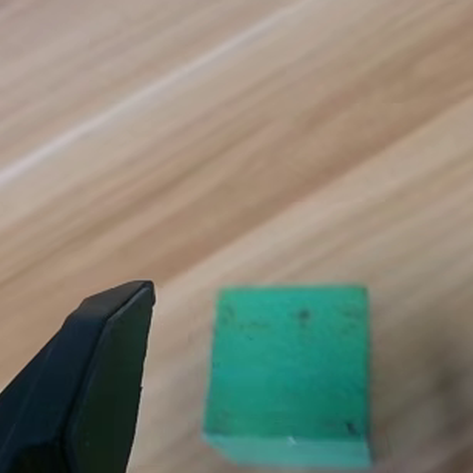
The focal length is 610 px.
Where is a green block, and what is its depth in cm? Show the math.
Pixel: (290, 367)
Edge pixels: (208, 377), (370, 377)
Span in pixels = 370 - 208 = 162 px
True span ≈ 3.9 cm
Depth = focal length * true span / span in pixels = 610 * 3.9 / 162 = 14.7 cm
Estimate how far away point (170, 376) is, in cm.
19.5
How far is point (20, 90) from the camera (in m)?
0.27
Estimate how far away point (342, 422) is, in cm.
13.8
